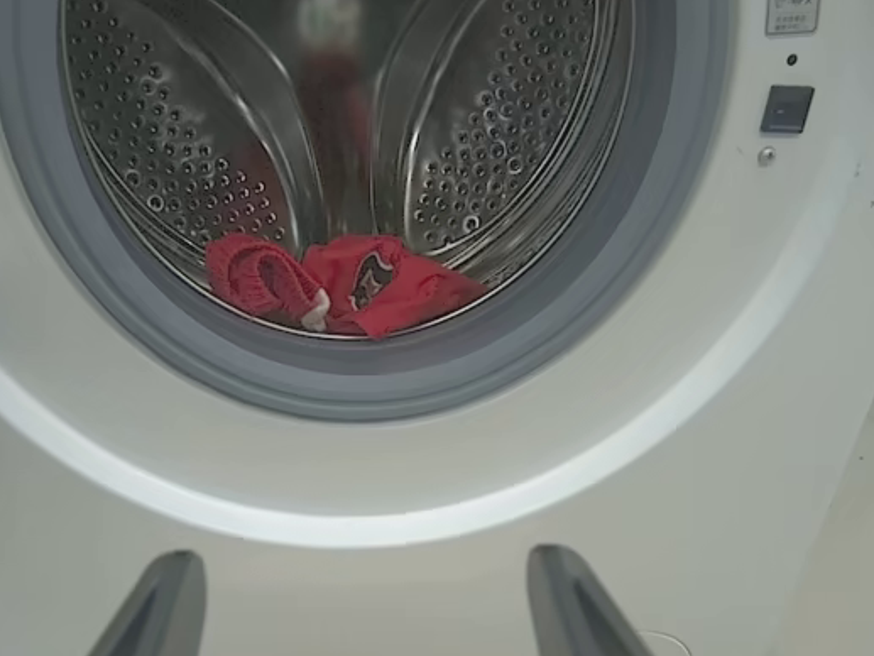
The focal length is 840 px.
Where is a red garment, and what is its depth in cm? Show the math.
Location: (257, 279)
Opposite edges: (207, 252), (327, 311)
Apparent size = √((327 − 207)² + (311 − 252)²) = 134 px
Physical size ≈ 7.4 cm
Depth = focal length × physical size ÷ apparent size = 840 × 7.4 ÷ 134 = 46.4 cm
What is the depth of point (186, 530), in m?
0.442
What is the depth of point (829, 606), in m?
0.726
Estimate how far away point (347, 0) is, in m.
0.619
